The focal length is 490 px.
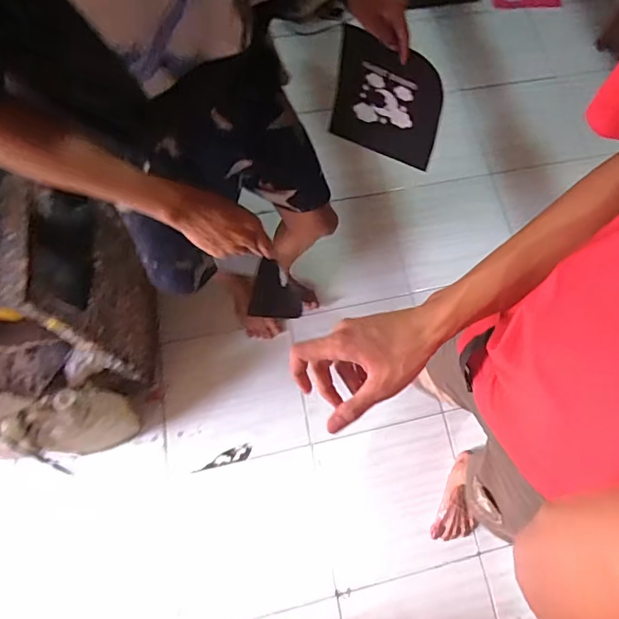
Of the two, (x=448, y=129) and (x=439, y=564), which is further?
(x=448, y=129)

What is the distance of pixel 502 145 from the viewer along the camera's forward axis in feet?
5.855

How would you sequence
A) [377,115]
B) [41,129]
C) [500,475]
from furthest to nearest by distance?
[377,115], [500,475], [41,129]

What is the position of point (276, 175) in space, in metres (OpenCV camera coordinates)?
(-0.050, -0.261, 0.990)

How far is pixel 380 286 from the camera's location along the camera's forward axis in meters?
1.666

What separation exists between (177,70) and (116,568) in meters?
1.346

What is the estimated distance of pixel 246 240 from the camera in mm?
691

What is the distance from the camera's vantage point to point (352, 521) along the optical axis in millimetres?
1431

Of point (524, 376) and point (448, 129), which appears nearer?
point (524, 376)

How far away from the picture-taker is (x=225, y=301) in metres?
1.736

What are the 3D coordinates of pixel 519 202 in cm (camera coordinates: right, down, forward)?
(78.0, -40.1, 169.0)

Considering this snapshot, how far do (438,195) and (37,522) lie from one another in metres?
1.610

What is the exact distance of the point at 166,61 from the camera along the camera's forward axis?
2.136ft

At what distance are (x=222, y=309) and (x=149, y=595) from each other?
83.8 centimetres

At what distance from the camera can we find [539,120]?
73.73 inches

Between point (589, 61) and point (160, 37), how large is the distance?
203.1cm

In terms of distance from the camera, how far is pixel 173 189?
662mm

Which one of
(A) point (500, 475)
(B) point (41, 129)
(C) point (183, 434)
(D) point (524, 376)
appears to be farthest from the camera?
(C) point (183, 434)

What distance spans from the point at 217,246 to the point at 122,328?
2.869 ft

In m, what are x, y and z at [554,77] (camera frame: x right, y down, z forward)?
(1.051, -0.995, 1.923)

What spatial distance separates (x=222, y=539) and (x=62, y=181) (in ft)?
3.763

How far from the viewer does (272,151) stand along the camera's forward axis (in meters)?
0.952

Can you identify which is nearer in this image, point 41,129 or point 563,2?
point 41,129
